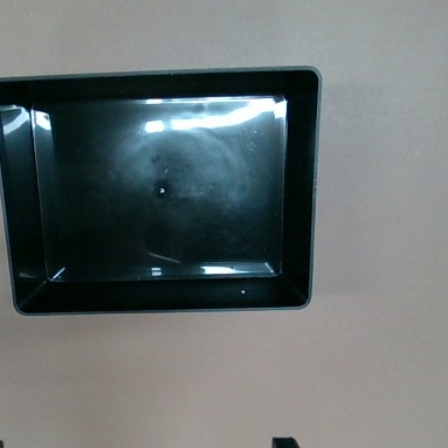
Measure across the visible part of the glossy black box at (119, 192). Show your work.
Physical span ≈ 32.6 cm
Endpoints: (3, 196), (314, 187)
Span in pixels = sqrt((314 - 3)^2 + (196 - 187)^2) = 311 px
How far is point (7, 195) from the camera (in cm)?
47.4
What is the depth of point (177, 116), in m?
0.534
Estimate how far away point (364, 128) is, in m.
0.530
